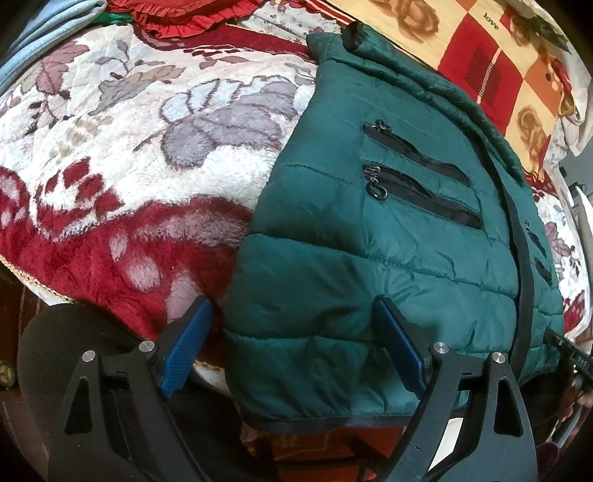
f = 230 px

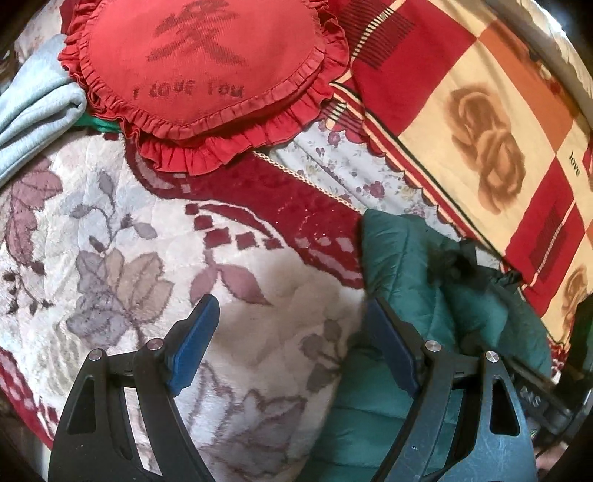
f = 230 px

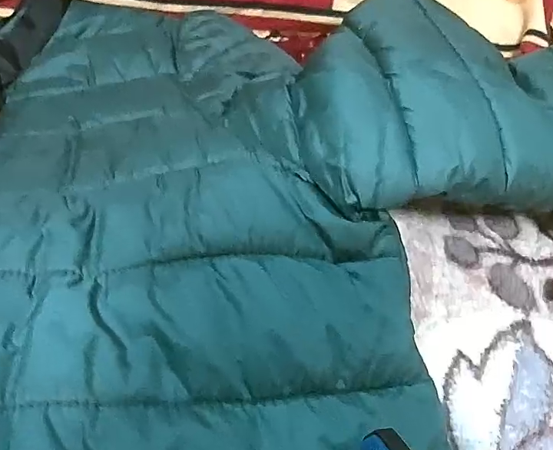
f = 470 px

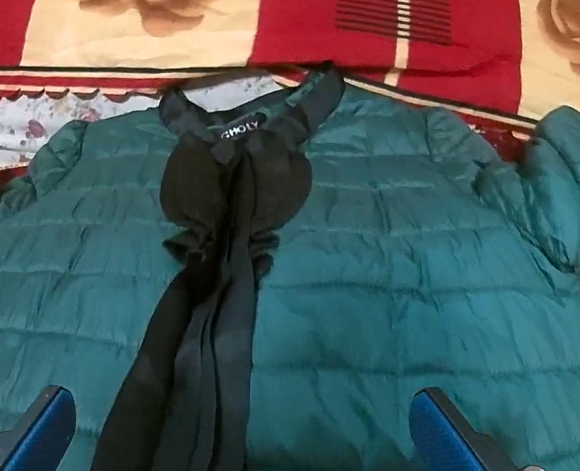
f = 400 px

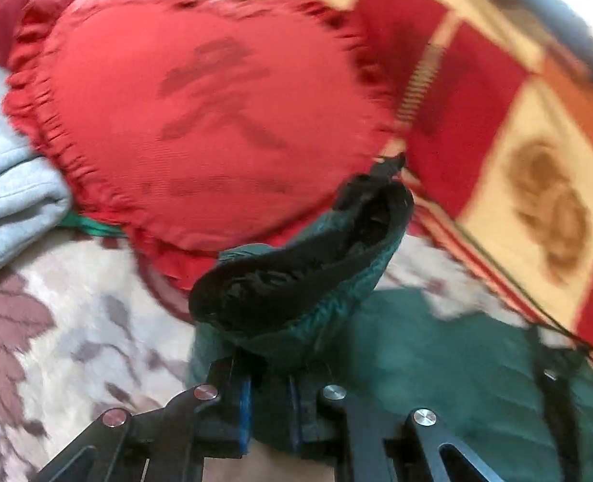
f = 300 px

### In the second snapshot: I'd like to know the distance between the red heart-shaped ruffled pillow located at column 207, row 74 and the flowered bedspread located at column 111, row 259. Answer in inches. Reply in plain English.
Measured in 3D, the distance from the red heart-shaped ruffled pillow located at column 207, row 74 to the flowered bedspread located at column 111, row 259 is 9.2 in.

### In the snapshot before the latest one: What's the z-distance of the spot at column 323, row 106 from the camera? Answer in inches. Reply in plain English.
Along the camera's viewing axis, the spot at column 323, row 106 is 13.7 in out.

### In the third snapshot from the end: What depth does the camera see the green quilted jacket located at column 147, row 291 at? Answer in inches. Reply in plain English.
The green quilted jacket located at column 147, row 291 is at a depth of 5.7 in.

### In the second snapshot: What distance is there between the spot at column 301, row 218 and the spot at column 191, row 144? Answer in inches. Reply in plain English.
The straight-line distance between the spot at column 301, row 218 and the spot at column 191, row 144 is 7.0 in.

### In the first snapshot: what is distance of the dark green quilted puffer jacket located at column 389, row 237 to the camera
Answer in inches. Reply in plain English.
In camera coordinates, the dark green quilted puffer jacket located at column 389, row 237 has a depth of 4.5 in.

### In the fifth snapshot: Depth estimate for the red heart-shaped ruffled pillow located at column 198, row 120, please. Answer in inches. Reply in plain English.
Looking through the camera, the red heart-shaped ruffled pillow located at column 198, row 120 is about 8.9 in away.

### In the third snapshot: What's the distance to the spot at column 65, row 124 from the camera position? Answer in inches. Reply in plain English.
In camera coordinates, the spot at column 65, row 124 has a depth of 8.9 in.

